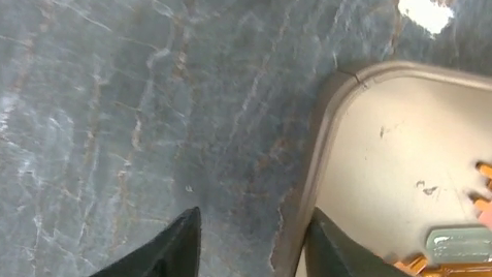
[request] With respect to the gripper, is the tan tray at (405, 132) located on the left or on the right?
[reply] Should be right.
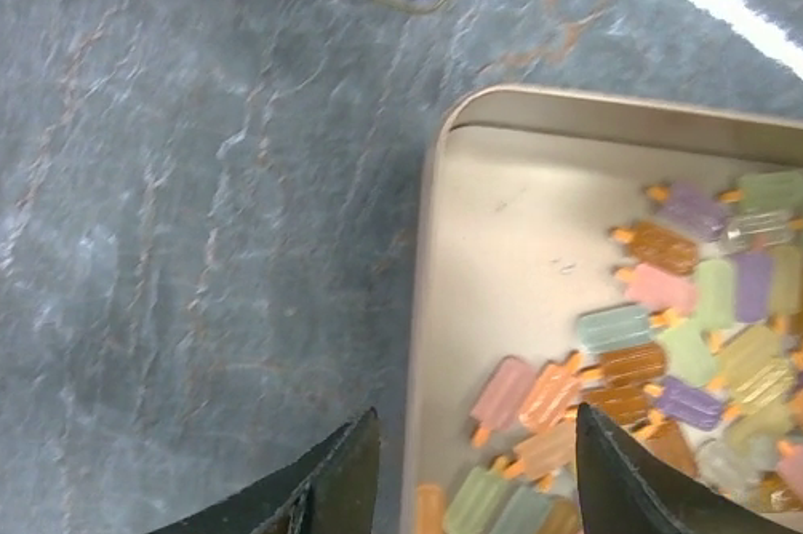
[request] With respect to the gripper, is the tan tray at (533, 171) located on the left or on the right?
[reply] Should be right.
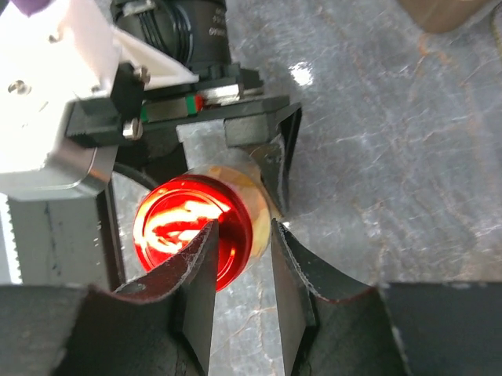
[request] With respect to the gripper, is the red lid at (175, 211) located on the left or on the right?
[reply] Should be left.
